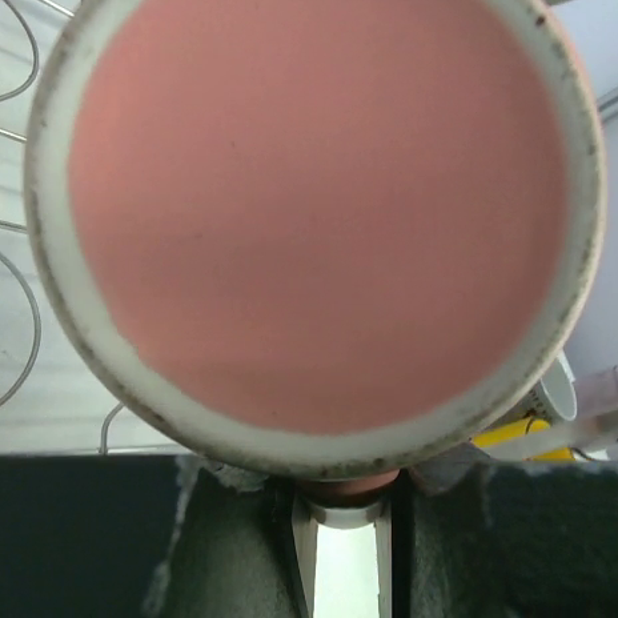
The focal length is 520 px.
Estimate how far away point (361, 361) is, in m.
0.064
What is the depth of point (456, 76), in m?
0.064
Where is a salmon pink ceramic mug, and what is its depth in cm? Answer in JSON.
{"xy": [317, 195], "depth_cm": 6.5}
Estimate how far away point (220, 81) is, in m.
0.066
